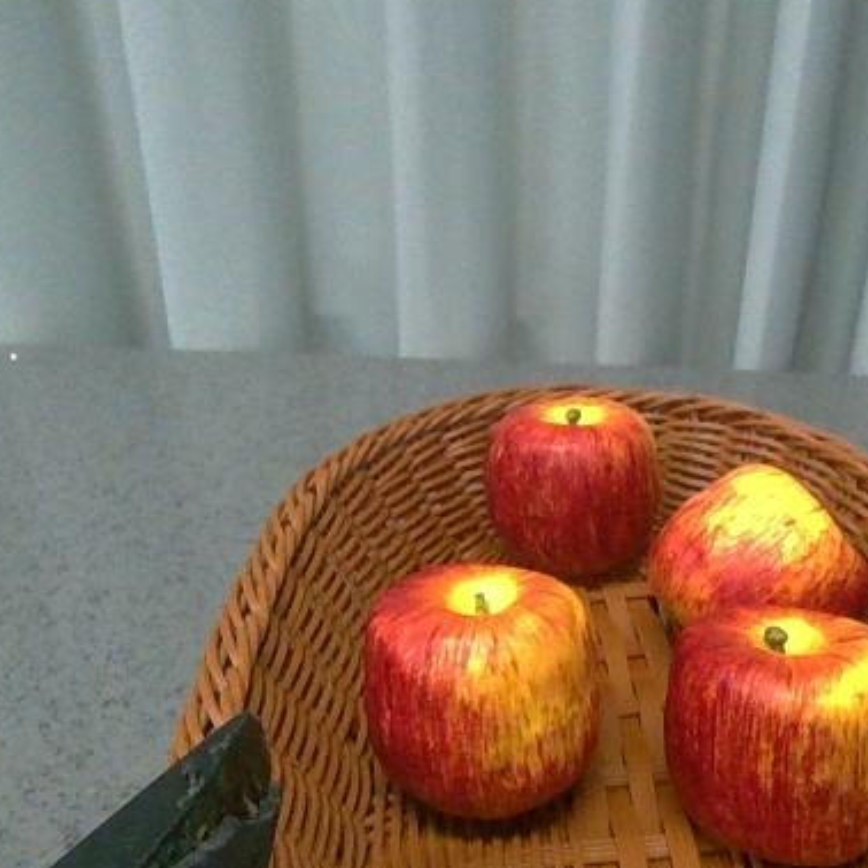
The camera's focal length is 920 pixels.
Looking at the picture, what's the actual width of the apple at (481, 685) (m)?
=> ~0.063 m
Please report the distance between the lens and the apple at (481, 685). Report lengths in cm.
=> ~23.3 cm
